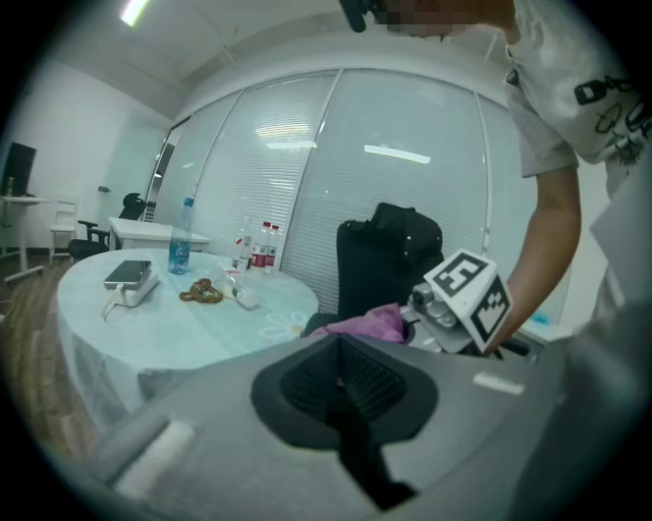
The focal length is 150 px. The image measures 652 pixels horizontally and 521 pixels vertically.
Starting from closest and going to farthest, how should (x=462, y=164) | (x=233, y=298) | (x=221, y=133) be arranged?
(x=233, y=298)
(x=462, y=164)
(x=221, y=133)

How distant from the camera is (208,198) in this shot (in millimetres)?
1066

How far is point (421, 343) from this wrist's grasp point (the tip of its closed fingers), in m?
0.095

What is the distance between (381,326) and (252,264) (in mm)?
613

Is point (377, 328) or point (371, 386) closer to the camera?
point (371, 386)

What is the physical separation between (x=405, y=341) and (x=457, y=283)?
0.271ft

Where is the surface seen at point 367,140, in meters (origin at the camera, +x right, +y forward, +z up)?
(0.212, 0.785, 0.707)

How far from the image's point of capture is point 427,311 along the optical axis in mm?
152

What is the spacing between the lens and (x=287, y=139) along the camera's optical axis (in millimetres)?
897

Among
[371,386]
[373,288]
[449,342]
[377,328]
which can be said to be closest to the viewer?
[371,386]

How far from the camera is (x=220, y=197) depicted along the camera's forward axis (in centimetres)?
103.0

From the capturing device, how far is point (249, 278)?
54.6 cm

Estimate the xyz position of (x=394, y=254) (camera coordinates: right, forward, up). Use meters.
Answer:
(0.254, 0.599, 0.012)

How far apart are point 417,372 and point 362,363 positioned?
0.110 feet

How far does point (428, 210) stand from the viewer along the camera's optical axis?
728mm

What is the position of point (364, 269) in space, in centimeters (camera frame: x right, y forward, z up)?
(12.5, 58.8, -4.4)

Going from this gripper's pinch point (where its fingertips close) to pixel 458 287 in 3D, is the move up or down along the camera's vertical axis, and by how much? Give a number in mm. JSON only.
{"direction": "up", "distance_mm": 24}

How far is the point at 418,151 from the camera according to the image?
2.377ft

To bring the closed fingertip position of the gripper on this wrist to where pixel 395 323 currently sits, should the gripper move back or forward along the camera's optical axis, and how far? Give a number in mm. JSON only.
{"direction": "forward", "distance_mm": 62}

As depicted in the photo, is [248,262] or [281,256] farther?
[281,256]

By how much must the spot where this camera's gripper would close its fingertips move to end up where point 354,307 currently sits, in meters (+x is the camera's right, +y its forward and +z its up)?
(0.074, 0.445, -0.134)

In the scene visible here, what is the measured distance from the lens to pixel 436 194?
0.715 m

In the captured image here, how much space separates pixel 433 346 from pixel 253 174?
4.173 ft

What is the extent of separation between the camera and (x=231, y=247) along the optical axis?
99.9 cm

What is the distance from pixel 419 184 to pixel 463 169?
0.325m

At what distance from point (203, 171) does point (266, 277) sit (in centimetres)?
139.7

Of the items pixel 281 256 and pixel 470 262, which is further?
pixel 281 256
